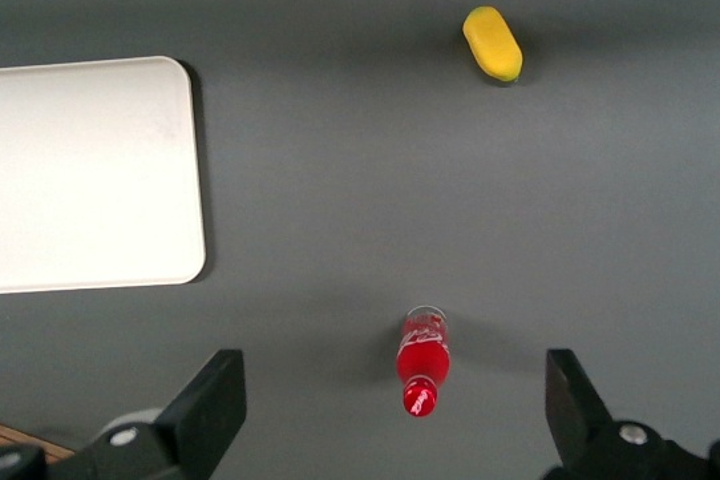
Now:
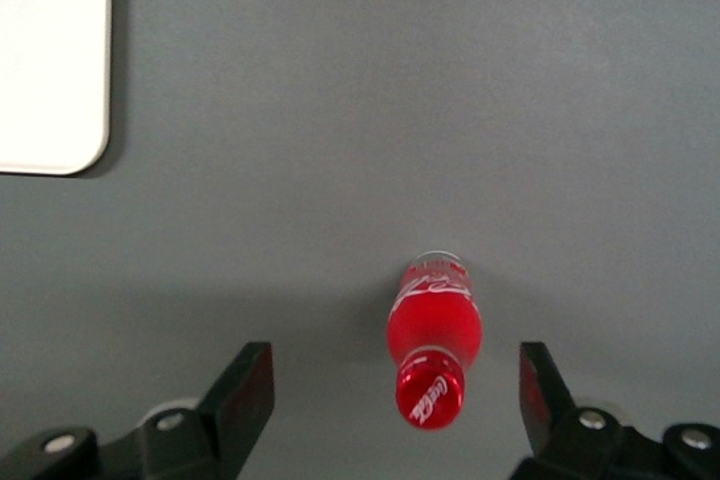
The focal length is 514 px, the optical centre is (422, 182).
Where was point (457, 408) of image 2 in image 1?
[433, 405]
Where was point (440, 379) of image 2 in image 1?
[424, 393]
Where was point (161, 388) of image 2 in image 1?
[257, 413]
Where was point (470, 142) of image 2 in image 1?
[437, 235]
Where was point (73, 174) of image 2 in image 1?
[187, 282]
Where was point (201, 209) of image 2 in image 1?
[270, 295]
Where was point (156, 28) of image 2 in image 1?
[228, 183]
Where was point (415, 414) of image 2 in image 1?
[413, 410]
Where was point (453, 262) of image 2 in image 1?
[433, 314]
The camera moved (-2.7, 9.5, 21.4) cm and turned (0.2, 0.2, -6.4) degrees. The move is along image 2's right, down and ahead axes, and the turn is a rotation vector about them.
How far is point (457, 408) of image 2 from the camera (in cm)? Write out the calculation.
Same point in image 1: (433, 405)
Lens distortion: small
With the camera's turn undone = (433, 405) rotated by (-0.2, -0.2, 6.4) degrees = (406, 407)
Shift in x = 406 - 457 = -51 px
Pixels from centre = 406 - 422 = -16 px
Depth = (focal length * move right - pixels from centre * move ahead) / shift = (514 * (-2.7) - (-16) * 21.4) / (-51) = (-1387.8 - (-342.4)) / (-51) = -1045.4 / (-51) = 20.5 cm
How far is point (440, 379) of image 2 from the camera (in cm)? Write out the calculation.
Same point in image 1: (424, 393)
Lens distortion: small
With the camera's turn undone = (424, 393) rotated by (-0.2, -0.2, 6.4) degrees = (399, 394)
Shift in x = 399 - 440 = -41 px
Pixels from centre = 399 - 422 = -23 px
Depth = (focal length * move right - pixels from centre * move ahead) / shift = (514 * (-2.7) - (-23) * 21.4) / (-41) = (-1387.8 - (-492.2)) / (-41) = -895.6 / (-41) = 21.8 cm
